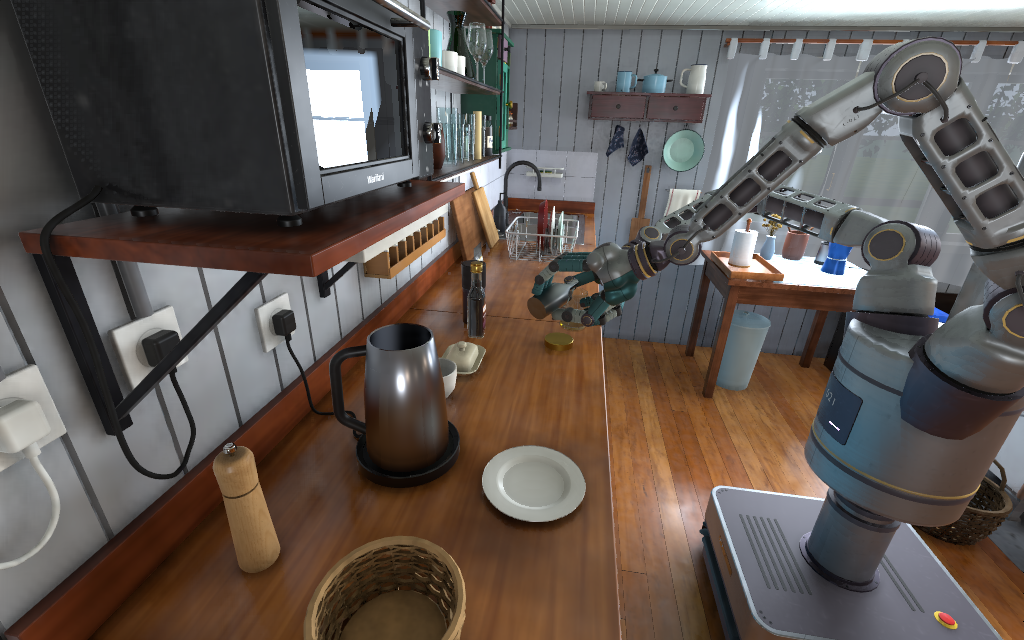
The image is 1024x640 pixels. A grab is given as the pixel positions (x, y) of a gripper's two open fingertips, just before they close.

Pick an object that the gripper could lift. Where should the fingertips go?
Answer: [[204, 479], [263, 458]]

